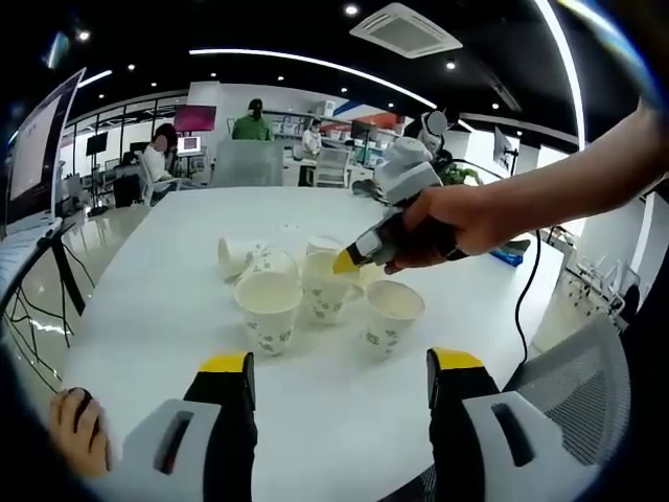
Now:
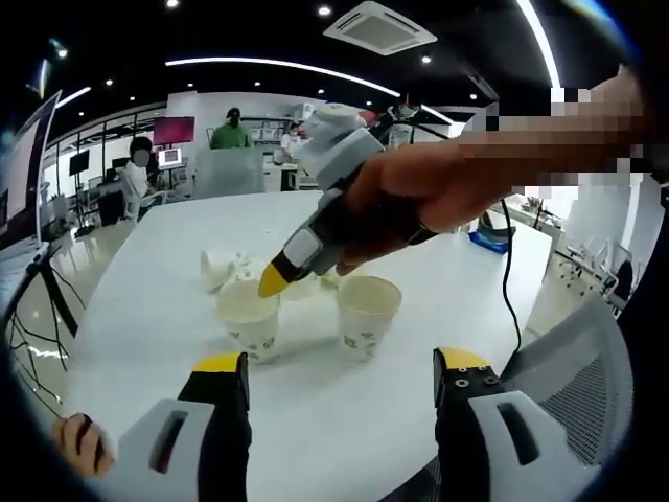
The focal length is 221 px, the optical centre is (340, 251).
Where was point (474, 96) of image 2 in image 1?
[496, 106]
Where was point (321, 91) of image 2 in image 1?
[344, 90]
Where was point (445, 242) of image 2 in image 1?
hidden
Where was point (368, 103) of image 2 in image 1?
[390, 105]
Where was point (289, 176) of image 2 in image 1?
[307, 172]
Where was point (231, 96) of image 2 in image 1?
[254, 89]
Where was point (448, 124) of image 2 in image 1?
[469, 132]
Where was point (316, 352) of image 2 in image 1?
[331, 348]
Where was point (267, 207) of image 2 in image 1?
[285, 201]
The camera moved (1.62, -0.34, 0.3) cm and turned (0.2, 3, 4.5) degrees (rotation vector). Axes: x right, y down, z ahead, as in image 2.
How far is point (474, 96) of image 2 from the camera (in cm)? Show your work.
Match in image 1: (496, 106)
Lens distortion: too large to triangulate
Depth: about 314.0 cm
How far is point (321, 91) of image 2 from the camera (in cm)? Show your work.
Match in image 1: (344, 90)
Lens distortion: too large to triangulate
Depth: about 426.5 cm
